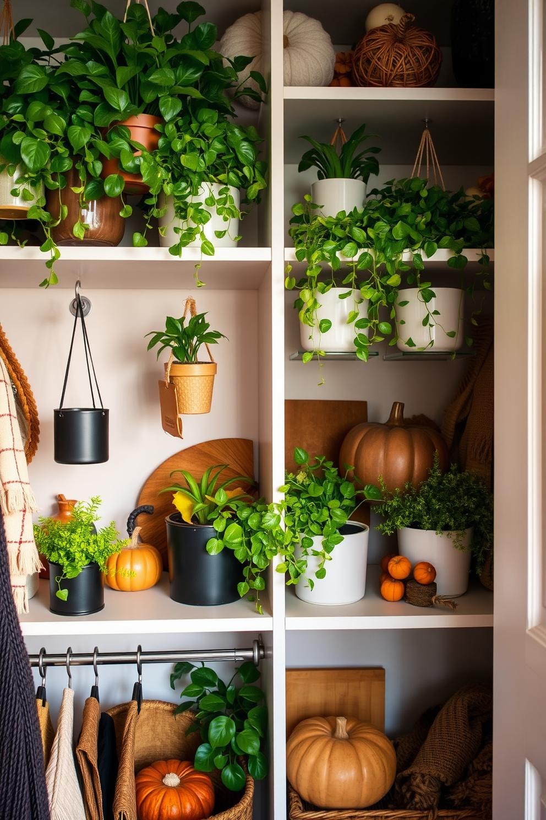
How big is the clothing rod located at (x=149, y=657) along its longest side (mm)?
About 509 millimetres
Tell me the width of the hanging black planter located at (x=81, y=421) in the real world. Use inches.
About 4.5 inches
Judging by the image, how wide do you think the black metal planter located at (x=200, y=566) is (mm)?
About 143 millimetres
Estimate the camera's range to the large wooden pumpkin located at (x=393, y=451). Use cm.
About 206.1 centimetres
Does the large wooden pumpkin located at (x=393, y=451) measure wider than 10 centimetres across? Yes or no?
Yes
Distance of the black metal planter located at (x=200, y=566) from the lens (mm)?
About 1933 millimetres
